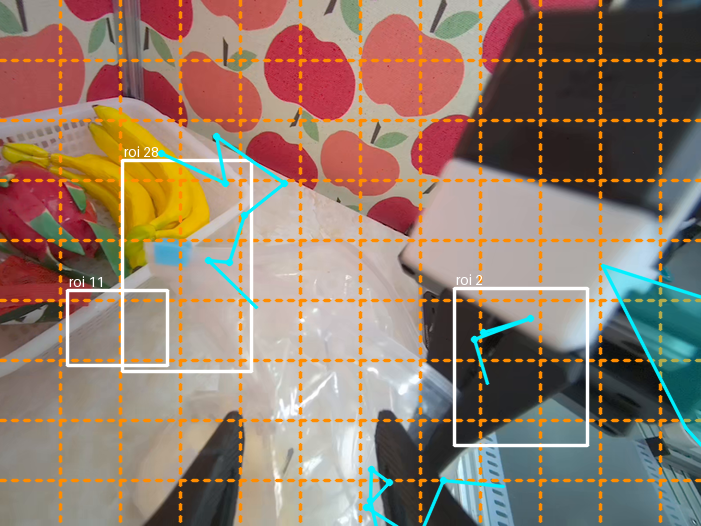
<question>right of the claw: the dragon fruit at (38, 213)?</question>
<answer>No.</answer>
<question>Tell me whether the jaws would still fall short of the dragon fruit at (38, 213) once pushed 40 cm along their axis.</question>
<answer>No.</answer>
